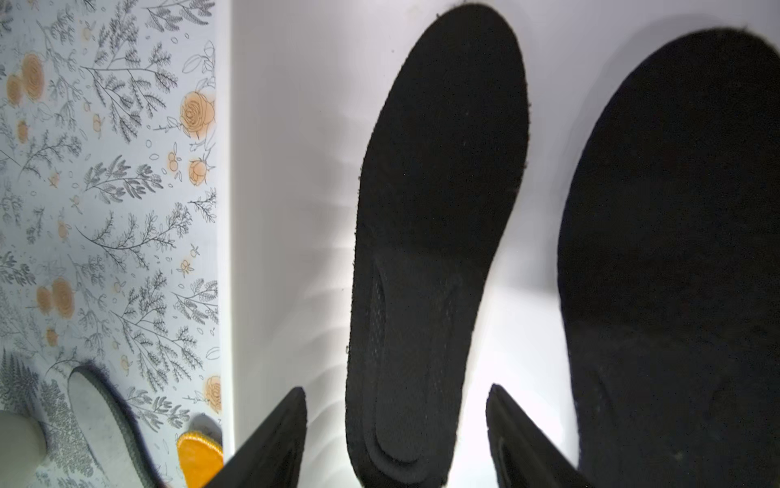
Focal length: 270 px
Measure how far the black insole @ (445, 153) sits above or below the gripper's centerline in the wrist view. [cm] Use signs: + is down. -6.7
The black insole @ (445, 153) sideways from the fingers: how far? [cm] Positive means left. -2.3
find the forward offset of the black insole @ (445, 153) from the fingertips along the gripper's pointing direction
[cm] 6.6
